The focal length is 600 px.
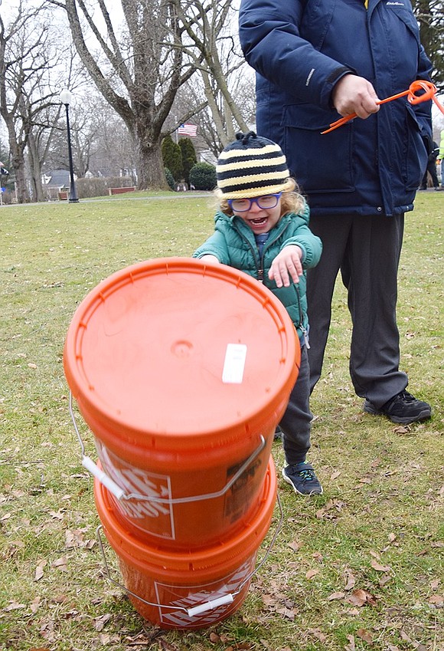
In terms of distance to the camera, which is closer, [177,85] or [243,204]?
[243,204]

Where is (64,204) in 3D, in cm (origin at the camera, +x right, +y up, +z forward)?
(-447, 344, 1709)

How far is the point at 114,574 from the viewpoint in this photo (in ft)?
6.81

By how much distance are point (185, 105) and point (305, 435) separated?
112 feet

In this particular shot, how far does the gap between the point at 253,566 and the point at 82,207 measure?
1446 centimetres

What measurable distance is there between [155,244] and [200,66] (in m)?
11.1

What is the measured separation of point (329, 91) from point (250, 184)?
46 cm

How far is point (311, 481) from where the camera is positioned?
250 centimetres

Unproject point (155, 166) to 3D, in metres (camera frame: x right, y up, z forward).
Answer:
(-2.38, 5.72, 21.59)

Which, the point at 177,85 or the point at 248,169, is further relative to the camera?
the point at 177,85

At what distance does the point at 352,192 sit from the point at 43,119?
4149cm

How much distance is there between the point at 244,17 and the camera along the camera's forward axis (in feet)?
7.63

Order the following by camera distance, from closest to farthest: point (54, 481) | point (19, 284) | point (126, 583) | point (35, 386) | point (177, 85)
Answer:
point (126, 583), point (54, 481), point (35, 386), point (19, 284), point (177, 85)

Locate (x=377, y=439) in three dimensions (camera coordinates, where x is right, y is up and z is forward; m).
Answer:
(0.75, -0.55, 2.90)

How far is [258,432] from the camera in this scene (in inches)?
51.8

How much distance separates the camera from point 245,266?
2.15 meters

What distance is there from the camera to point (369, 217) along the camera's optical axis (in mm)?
2744

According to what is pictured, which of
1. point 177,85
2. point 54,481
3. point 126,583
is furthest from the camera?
point 177,85

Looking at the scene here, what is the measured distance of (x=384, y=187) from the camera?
2.60 meters

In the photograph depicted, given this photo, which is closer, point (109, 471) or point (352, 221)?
point (109, 471)

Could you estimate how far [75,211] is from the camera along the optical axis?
1411cm

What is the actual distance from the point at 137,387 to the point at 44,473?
1600mm

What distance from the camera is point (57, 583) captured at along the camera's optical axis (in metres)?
2.05
